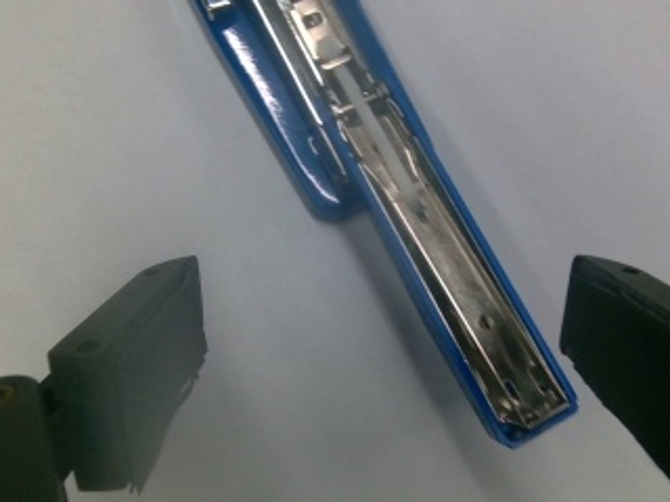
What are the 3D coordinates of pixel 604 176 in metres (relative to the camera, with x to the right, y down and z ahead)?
(0.101, -0.028, 0.168)

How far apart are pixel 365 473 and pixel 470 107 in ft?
0.44

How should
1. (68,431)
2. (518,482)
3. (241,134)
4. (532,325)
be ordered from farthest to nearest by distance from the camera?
(241,134), (518,482), (532,325), (68,431)

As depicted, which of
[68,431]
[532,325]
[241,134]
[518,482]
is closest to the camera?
[68,431]

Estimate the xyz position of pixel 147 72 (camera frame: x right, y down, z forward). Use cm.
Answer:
(-7.1, -6.7, 17.1)

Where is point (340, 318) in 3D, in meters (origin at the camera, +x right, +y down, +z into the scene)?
(0.002, 0.023, 0.154)

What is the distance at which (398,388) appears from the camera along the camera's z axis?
0.15 meters

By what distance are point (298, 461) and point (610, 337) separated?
0.334ft

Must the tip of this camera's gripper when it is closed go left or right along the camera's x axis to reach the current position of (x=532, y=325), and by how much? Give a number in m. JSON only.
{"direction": "right", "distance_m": 0.043}

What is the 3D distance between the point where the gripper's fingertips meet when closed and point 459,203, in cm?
3.8

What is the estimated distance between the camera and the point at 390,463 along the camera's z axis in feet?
0.48

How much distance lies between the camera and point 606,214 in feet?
0.54

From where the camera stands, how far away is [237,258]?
0.16 metres

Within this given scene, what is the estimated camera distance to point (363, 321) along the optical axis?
15.4 cm

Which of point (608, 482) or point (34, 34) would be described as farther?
point (34, 34)

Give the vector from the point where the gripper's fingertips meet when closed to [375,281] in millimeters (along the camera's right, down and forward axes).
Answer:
(4, 4, 45)

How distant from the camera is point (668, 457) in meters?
0.07

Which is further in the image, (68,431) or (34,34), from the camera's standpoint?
(34,34)

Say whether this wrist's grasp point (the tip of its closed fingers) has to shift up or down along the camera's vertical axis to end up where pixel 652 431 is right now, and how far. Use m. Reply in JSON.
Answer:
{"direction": "down", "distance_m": 0.023}

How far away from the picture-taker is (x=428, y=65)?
17.6 cm

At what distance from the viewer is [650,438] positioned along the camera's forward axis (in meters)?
0.07

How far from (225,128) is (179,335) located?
10.3 cm

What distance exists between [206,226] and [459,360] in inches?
3.74

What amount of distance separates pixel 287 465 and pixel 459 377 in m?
0.06

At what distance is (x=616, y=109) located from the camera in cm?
17.4

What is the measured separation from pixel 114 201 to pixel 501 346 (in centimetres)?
13.5

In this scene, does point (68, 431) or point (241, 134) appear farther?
point (241, 134)
